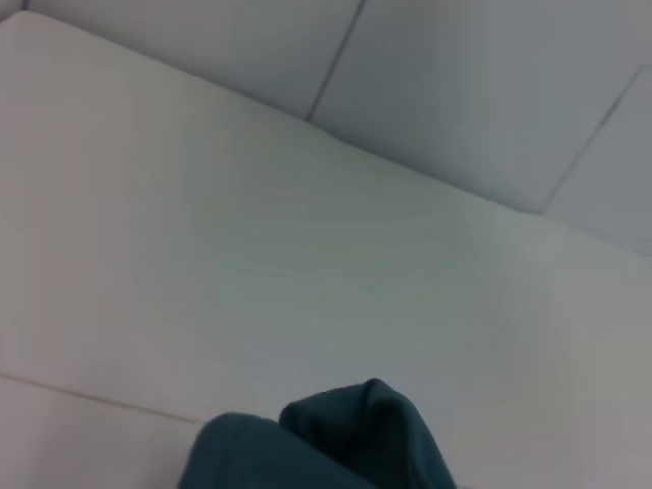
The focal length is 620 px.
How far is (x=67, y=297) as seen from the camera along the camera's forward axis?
15.70 inches

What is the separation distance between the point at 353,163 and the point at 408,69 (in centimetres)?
15.5

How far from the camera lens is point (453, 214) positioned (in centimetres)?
84.4

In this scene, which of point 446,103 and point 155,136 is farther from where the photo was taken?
point 446,103

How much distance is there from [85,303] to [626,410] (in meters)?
0.484

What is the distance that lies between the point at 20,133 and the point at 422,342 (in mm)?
389

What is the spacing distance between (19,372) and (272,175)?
40.1 cm

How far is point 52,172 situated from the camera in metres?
0.511

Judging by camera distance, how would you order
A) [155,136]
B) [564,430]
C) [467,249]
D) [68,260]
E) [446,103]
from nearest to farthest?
[68,260] → [564,430] → [155,136] → [467,249] → [446,103]

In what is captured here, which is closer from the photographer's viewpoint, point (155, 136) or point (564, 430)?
point (564, 430)

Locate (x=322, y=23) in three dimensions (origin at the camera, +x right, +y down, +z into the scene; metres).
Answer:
(-0.005, -0.293, 0.830)

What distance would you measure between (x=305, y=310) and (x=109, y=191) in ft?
0.629

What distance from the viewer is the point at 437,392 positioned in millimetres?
483

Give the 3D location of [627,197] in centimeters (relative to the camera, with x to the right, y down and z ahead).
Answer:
(47.6, -7.3, 99.8)

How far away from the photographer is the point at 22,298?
0.381m

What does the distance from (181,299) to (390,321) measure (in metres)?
0.187

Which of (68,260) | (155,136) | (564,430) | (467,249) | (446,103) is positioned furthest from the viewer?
(446,103)

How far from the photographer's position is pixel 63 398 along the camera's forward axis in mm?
334

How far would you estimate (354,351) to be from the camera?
1.577ft

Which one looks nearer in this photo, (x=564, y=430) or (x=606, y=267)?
(x=564, y=430)

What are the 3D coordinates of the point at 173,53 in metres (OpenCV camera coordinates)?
(-0.204, -0.255, 0.838)

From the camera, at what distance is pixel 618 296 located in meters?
0.841

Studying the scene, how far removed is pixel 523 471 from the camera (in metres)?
0.444
